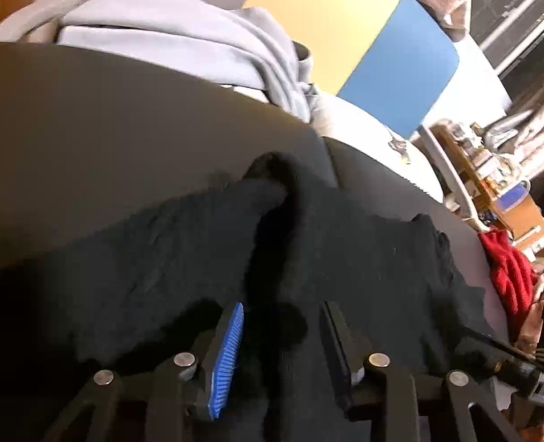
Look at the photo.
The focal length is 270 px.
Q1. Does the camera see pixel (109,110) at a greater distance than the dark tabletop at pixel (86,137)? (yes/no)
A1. Yes.

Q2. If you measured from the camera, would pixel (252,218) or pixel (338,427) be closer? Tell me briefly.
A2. Pixel (338,427).

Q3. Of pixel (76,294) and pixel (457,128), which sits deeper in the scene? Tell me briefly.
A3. Probably pixel (457,128).

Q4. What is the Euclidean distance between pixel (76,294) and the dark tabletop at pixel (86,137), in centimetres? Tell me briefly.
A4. It comes to 12.1 cm.

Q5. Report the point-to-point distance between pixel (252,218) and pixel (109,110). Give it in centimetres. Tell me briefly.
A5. ~15.6 cm

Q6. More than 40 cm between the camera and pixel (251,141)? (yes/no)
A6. No.

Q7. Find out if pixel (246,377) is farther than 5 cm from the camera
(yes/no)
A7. Yes.

